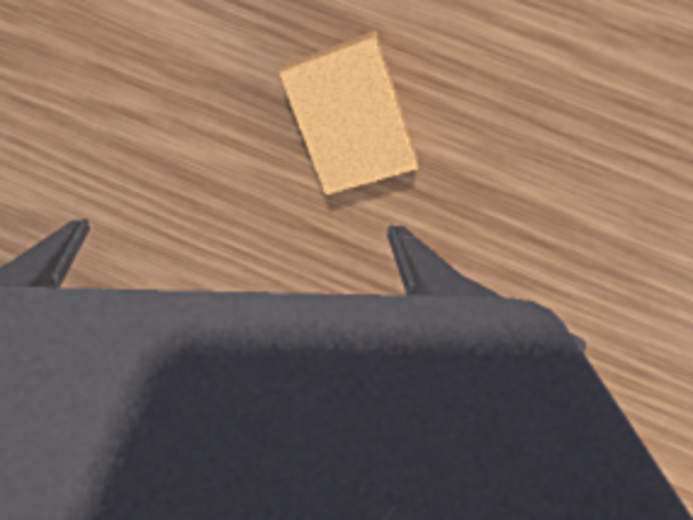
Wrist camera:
Are the camera and the box seen at (348, 115) separated by more than 20in?
Nope.
Are the camera and the surface at (57, 44) separated by more than 9in?
Yep.
Are the camera and the surface at (677, 134) separated by more than 6.1in?
Yep.
